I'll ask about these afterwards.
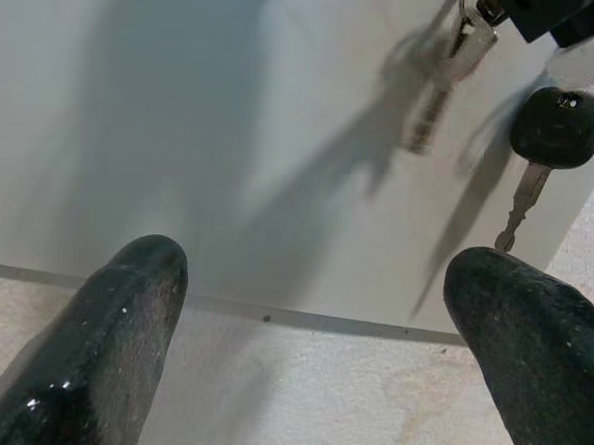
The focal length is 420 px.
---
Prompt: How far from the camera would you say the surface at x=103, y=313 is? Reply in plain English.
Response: The camera sees the surface at x=103, y=313 at a depth of 6.4 cm.

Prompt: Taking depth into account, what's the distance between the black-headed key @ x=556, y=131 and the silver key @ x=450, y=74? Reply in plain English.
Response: A straight line from the black-headed key @ x=556, y=131 to the silver key @ x=450, y=74 would be 6.0 cm long.

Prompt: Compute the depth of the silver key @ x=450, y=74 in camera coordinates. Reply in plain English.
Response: From where the picture was taken, the silver key @ x=450, y=74 is about 17.4 cm away.

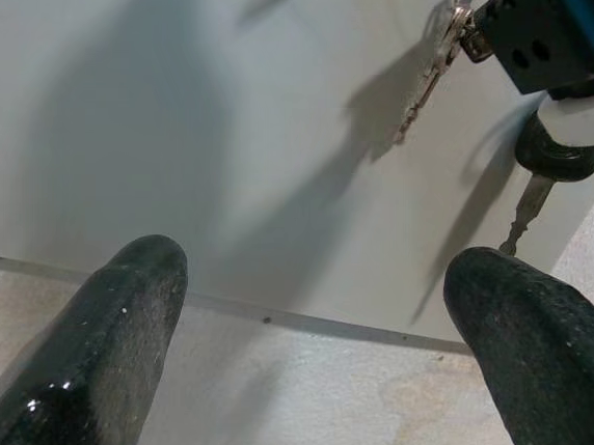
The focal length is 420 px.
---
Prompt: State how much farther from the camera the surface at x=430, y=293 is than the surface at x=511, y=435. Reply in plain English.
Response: Depth-wise, the surface at x=430, y=293 exceeds the surface at x=511, y=435 by 15.2 cm.

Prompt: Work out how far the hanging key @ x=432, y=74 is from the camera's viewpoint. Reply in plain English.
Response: Relative to the camera, the hanging key @ x=432, y=74 sits at a depth of 17.2 cm.

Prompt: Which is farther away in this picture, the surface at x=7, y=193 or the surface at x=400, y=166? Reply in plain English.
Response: Of the surface at x=7, y=193 and the surface at x=400, y=166, the more distant from the viewpoint is the surface at x=400, y=166.

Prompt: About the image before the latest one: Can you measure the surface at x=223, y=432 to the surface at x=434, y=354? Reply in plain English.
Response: The 3D distance between the surface at x=223, y=432 and the surface at x=434, y=354 comes to 13.3 cm.

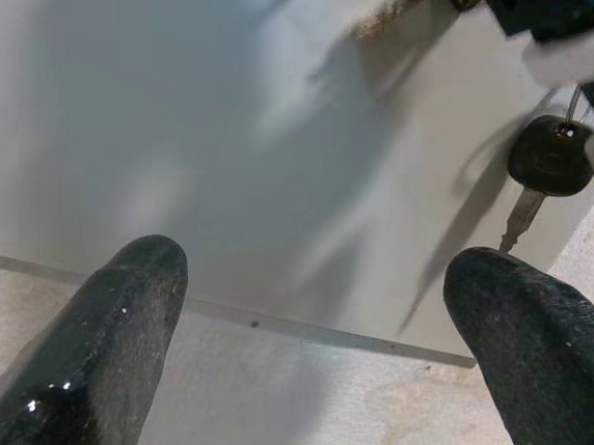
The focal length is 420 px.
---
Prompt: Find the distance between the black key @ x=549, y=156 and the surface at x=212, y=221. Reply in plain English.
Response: The black key @ x=549, y=156 and the surface at x=212, y=221 are 15.5 cm apart.

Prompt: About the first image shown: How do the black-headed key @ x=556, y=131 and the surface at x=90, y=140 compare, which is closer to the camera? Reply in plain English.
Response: In the depth comparison of the black-headed key @ x=556, y=131 and the surface at x=90, y=140, the closer one is the surface at x=90, y=140.

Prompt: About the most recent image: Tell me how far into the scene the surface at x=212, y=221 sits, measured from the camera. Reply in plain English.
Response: The surface at x=212, y=221 appears at a camera distance of 17.4 cm.

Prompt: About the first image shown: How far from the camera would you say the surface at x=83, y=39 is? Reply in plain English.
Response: Looking through the camera, the surface at x=83, y=39 is about 13.5 cm away.

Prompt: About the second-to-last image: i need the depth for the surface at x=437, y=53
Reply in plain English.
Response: The surface at x=437, y=53 lies at roughly 16.8 cm from the camera.

